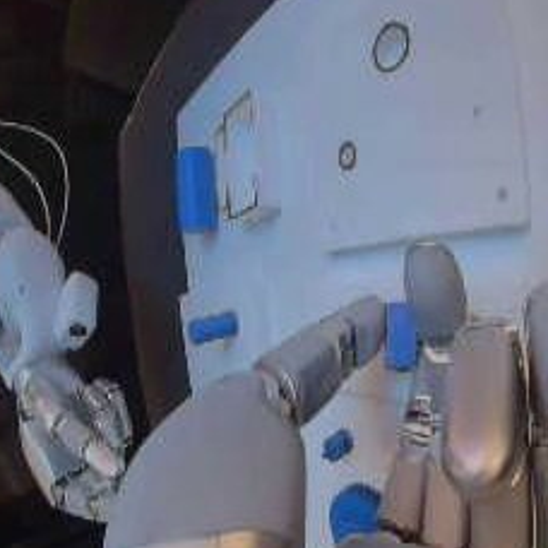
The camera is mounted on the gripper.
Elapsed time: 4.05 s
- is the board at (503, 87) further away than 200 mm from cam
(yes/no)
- No.
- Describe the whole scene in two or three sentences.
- A grey robotic hand reaches over a pale work surface and has a small block between its fingers. Several other blue pieces lie around, along with a white box-like frame and a flat panel with round holes. Another robotic hand is visible against the dark background on the left.
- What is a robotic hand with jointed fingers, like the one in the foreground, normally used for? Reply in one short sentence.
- It is used for grasping and handling objects.
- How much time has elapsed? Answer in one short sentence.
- The elapsed time is 4.05 s.
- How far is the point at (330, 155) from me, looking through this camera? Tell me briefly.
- Roughly 180 mm from the viewpoint.
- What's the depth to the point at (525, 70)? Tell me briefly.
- That's 103 mm.
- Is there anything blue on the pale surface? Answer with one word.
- Yes
